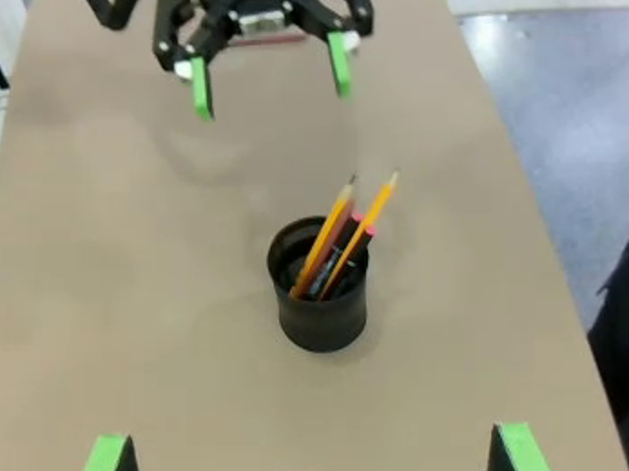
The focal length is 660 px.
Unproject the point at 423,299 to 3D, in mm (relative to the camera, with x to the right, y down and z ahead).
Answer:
(103, 60, 613)

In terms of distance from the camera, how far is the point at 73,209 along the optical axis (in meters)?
0.694

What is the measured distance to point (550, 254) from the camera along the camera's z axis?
2.078ft

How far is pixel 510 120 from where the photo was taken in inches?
78.54

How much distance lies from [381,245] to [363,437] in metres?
0.196

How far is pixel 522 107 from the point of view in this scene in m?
2.023

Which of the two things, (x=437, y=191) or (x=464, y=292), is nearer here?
(x=464, y=292)

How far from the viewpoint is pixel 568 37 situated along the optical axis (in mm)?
2223

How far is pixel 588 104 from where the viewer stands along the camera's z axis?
2028 millimetres

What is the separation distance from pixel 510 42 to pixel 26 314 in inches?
79.28

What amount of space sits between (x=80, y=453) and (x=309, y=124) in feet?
1.413

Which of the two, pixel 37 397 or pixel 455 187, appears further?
pixel 455 187

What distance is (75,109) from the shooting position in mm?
781

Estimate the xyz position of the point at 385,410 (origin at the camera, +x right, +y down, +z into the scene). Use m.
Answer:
(0.062, 0.152, 0.556)

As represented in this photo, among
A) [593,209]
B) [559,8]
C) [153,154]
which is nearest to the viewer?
[153,154]

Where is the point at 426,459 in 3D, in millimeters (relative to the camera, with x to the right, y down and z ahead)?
(96, 189, 528)

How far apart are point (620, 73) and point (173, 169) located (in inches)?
76.11

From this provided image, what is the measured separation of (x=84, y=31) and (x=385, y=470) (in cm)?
71.1

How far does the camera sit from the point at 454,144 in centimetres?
71.6

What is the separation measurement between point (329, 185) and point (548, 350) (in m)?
0.281

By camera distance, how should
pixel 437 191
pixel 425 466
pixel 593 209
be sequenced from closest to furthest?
pixel 425 466 → pixel 437 191 → pixel 593 209

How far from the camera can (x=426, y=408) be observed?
0.554 m

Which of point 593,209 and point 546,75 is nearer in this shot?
point 593,209
